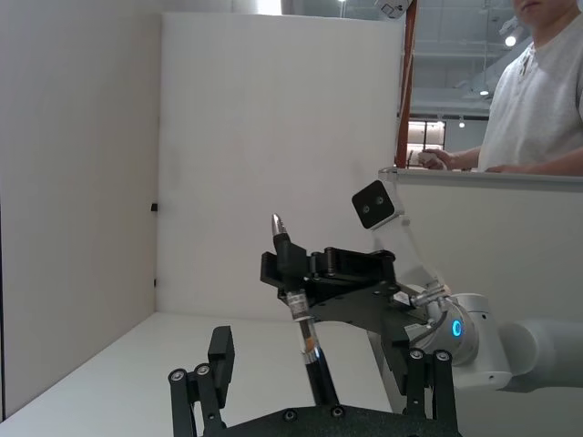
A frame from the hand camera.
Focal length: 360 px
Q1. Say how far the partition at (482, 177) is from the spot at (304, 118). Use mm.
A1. 366mm

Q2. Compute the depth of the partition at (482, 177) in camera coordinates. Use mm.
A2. 655mm

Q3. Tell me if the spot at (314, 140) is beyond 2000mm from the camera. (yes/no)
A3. no

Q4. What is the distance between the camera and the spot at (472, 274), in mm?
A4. 677mm

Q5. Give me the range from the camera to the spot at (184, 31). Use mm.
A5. 750mm

